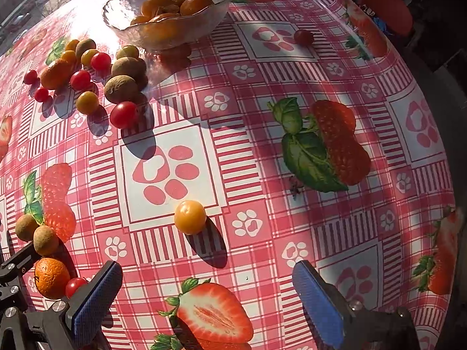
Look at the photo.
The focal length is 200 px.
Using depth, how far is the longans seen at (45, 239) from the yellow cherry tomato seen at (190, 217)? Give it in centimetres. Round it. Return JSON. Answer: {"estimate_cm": 13}
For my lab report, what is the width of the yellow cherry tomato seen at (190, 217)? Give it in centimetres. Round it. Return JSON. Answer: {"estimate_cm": 2}
